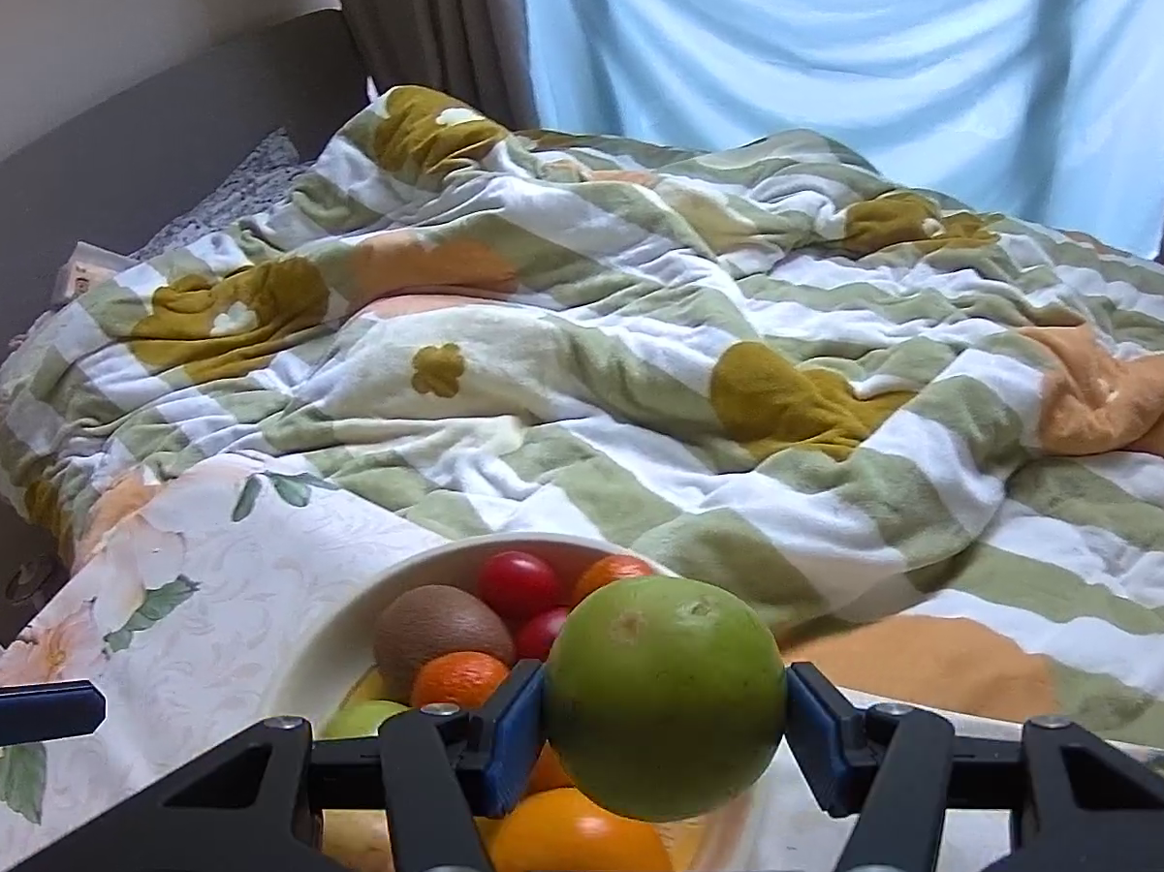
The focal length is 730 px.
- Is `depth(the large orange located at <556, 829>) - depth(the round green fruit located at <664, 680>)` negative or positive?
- positive
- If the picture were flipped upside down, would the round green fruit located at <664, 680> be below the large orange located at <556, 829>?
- yes
